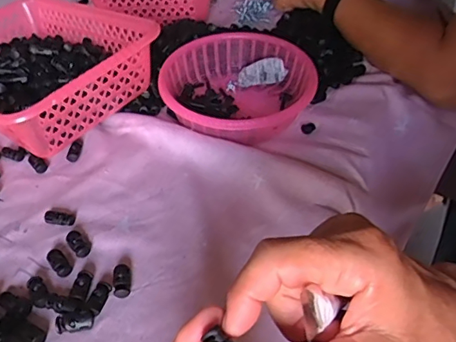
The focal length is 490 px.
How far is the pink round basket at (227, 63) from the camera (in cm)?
56.1
